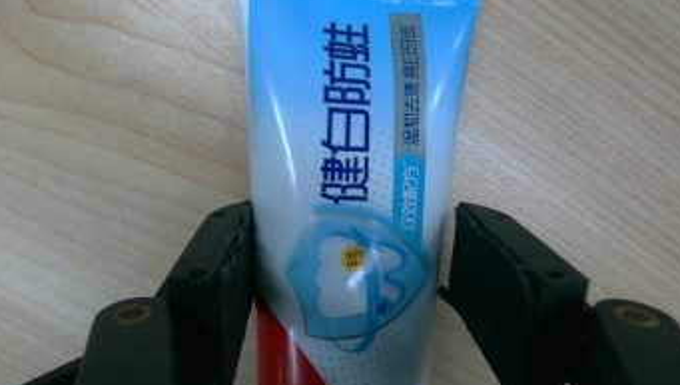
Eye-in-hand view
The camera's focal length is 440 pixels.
Q1. Let me check the distance from the spot at pixel (433, 372) to the spot at pixel (647, 202). I need it in centimeters.
A1. about 7.4 centimeters

Q2. Does the gap between the lens and the spot at pixel (647, 202) exceed 8 centimeters?
A2. yes

Q3. Can you see whether the spot at pixel (543, 286) or the spot at pixel (70, 326) is farther from the camera?
A3. the spot at pixel (70, 326)

